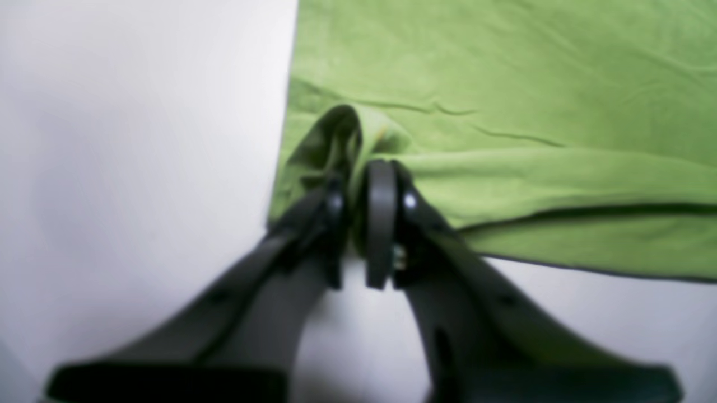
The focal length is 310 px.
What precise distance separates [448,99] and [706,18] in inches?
7.76

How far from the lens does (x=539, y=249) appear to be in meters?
0.20

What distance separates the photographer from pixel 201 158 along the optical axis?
0.17 meters

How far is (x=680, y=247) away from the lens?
207 mm

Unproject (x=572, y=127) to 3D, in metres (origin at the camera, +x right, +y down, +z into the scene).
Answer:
(0.137, -0.051, 0.200)

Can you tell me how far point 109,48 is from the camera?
0.546 ft

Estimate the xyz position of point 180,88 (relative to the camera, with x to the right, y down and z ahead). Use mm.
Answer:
(-105, -66, 172)

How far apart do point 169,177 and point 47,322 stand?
10.7cm

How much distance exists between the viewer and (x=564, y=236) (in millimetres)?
197

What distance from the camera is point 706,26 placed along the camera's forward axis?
0.673ft

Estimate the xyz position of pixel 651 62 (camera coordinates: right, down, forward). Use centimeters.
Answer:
(19.5, -9.7, 20.2)

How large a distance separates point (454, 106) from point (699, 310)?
0.769ft

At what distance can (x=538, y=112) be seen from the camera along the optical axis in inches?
7.76

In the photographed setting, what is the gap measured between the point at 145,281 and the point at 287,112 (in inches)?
5.02

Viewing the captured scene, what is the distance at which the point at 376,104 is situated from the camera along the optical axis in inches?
7.30

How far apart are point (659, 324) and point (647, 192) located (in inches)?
3.92

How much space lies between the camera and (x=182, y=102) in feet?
0.57

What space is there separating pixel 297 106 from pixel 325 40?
4.3cm
